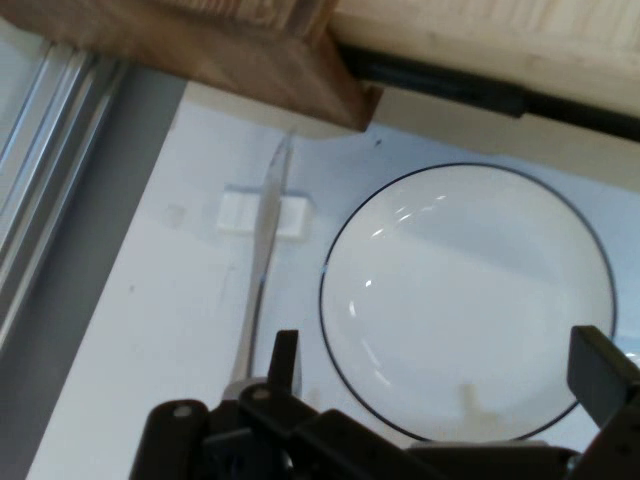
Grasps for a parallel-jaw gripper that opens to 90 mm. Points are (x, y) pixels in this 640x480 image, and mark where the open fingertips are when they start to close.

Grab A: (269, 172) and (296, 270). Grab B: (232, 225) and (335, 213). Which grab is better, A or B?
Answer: A

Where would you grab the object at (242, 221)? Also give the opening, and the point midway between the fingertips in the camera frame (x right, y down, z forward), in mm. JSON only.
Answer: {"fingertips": [[259, 254], [273, 186]], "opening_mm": 56, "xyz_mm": [-42, -15, 472]}

